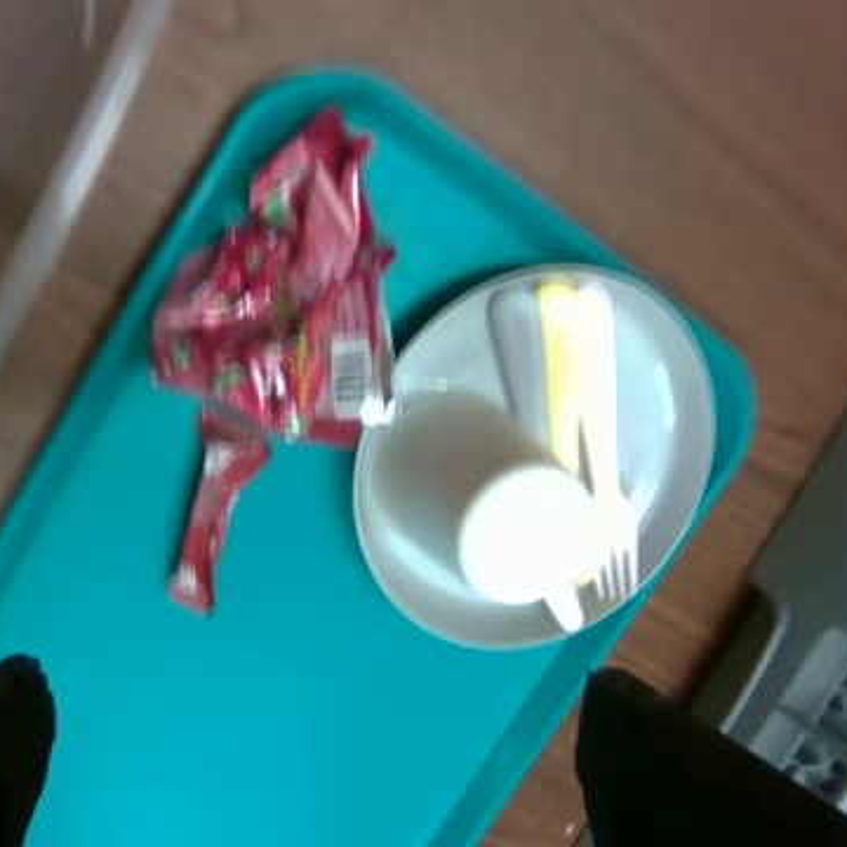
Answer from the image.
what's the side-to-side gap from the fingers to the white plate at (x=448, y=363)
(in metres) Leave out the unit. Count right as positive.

0.058

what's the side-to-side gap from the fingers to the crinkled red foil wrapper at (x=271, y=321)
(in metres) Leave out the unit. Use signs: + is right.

-0.017

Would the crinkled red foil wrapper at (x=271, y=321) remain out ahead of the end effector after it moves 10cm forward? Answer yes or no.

yes

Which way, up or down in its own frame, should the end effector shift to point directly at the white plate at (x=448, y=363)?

down

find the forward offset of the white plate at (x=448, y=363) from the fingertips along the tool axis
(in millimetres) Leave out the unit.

250

